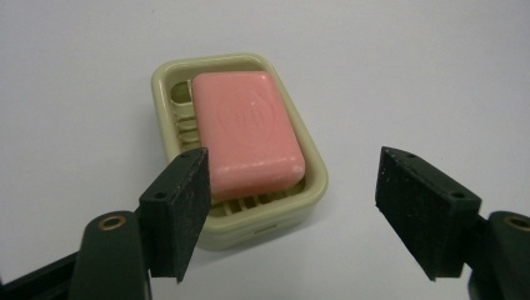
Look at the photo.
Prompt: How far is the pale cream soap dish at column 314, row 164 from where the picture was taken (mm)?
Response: I'd estimate 158 mm.

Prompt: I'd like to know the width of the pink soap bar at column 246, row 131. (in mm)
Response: Approximately 51 mm.

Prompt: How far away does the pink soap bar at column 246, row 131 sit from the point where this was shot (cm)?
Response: 14.7 cm from the camera.

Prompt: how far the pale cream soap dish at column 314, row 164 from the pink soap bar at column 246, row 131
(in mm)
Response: Roughly 44 mm.

